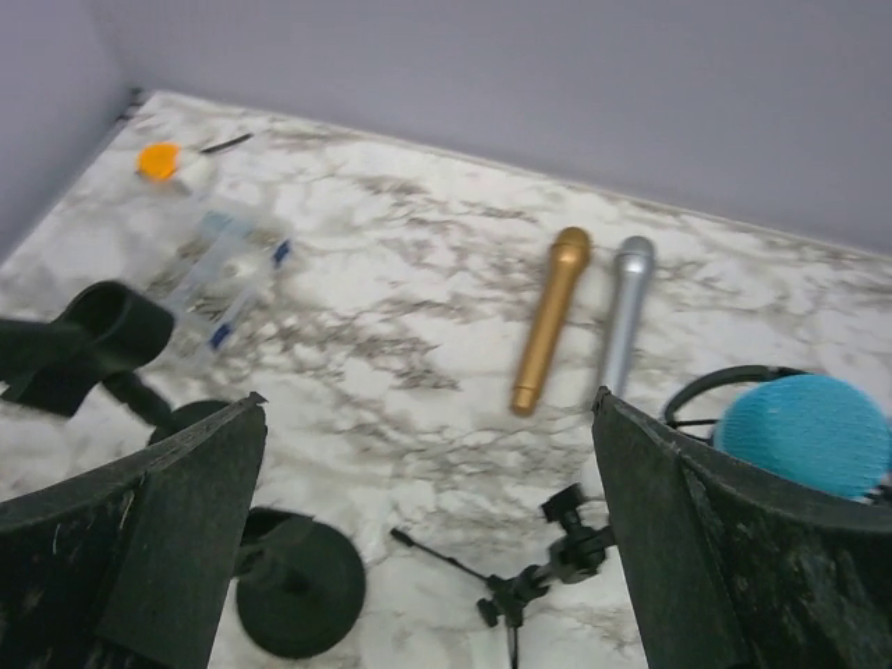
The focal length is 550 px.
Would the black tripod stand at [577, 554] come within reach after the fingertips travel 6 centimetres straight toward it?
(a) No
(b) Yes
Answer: (a) No
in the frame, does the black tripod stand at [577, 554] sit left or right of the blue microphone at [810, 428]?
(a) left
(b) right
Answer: (a) left
